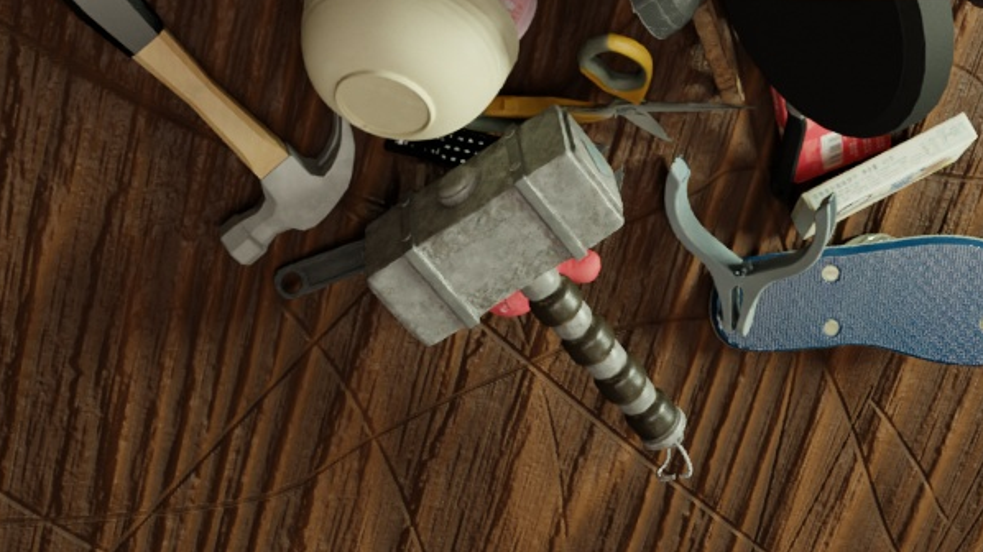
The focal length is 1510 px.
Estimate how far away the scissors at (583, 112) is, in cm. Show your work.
Opposite edges: (494, 99), (743, 108)
Real span across the view ≈ 18.0 cm
Span in pixels = √((743 − 494)² + (108 − 99)²) = 249 px
Distance from the camera = focal length × real span / span in pixels = 1510 × 18.0 / 249 = 109.2 cm
